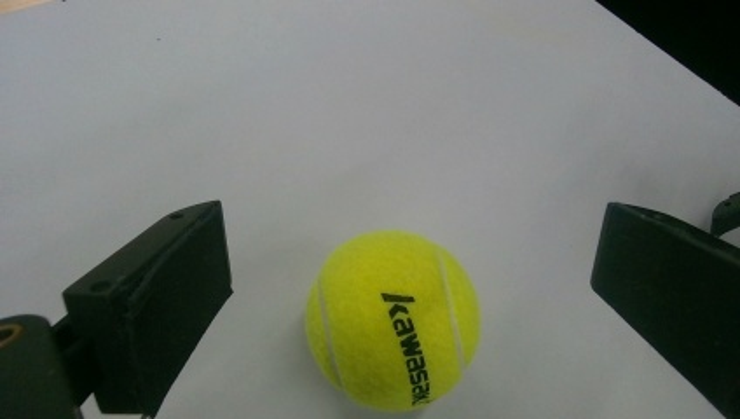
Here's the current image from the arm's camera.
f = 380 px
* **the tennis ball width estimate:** 6 cm.
